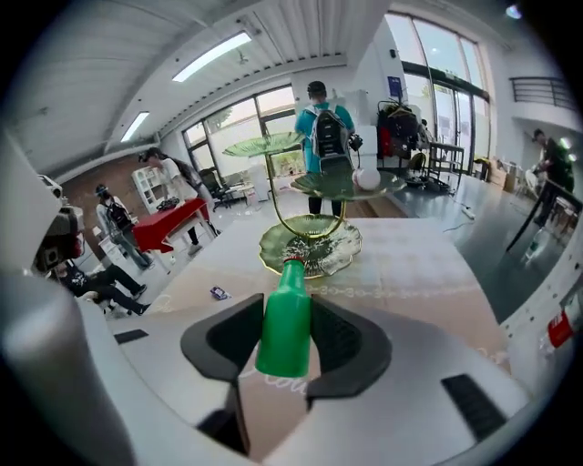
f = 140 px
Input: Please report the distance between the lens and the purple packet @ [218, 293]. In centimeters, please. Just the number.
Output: 27.4
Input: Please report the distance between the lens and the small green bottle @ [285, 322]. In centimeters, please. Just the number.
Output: 8.2
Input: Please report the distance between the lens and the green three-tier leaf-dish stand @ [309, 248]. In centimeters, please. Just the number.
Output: 34.5
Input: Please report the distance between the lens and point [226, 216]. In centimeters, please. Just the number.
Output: 300.0
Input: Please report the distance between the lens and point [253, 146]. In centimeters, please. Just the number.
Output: 21.9
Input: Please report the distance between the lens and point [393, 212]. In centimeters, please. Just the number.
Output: 144.7
